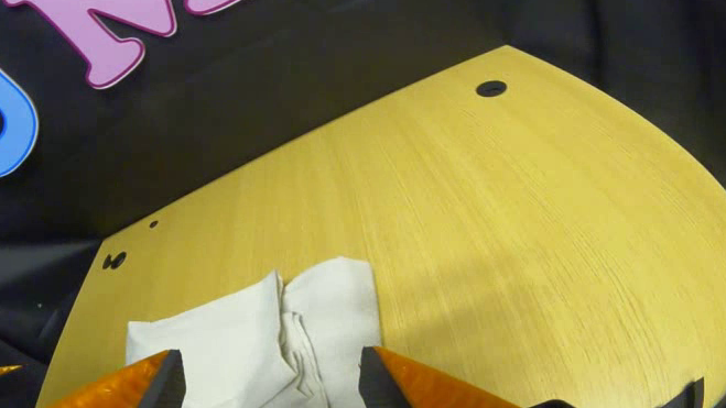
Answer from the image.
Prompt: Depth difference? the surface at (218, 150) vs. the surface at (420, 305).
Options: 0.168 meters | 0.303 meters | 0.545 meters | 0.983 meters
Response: 0.303 meters

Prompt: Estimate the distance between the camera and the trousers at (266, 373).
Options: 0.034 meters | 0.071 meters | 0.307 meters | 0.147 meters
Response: 0.307 meters

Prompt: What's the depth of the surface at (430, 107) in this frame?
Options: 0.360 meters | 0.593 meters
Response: 0.593 meters

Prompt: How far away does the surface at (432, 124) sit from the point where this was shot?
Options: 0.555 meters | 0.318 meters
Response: 0.555 meters

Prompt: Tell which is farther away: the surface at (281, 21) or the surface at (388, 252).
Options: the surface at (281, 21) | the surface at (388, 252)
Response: the surface at (281, 21)

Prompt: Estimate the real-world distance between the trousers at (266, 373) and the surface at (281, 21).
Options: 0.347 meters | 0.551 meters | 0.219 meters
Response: 0.551 meters

